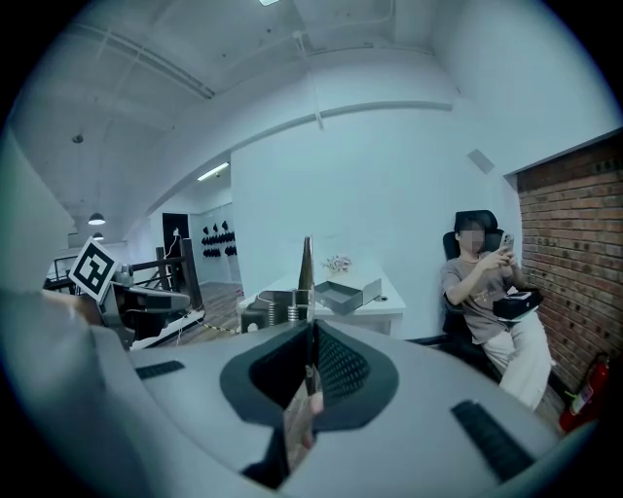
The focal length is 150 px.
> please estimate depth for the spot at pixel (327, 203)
1.152 m
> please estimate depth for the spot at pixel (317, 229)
1.195 m
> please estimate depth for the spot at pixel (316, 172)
1.149 m
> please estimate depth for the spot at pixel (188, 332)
1.717 m
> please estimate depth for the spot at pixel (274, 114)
1.157 m
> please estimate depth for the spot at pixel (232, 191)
1.416 m
